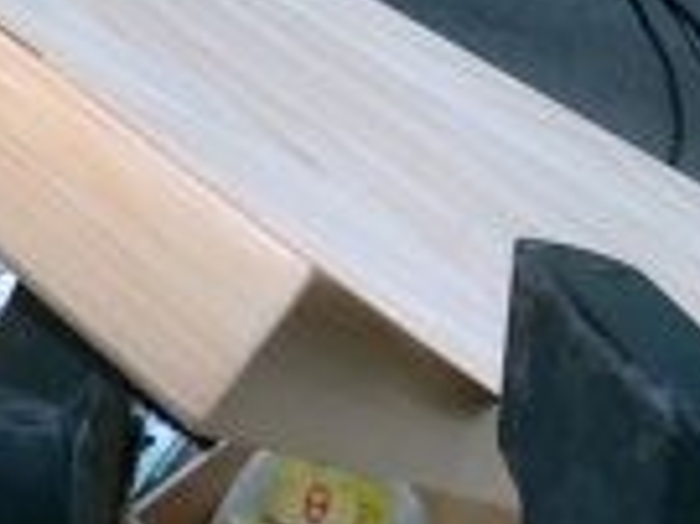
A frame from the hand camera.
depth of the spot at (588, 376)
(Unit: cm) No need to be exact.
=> The depth is 8cm.
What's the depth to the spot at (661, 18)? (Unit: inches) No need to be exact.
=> About 69in from the camera.
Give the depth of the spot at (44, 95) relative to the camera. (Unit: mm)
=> Around 79mm.
